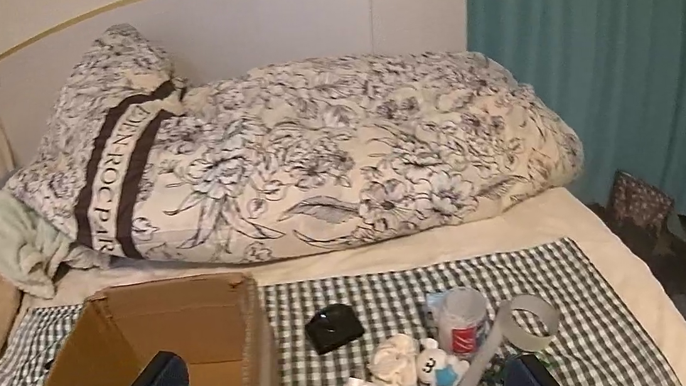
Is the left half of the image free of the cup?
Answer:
yes
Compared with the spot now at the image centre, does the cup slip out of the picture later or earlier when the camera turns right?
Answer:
later
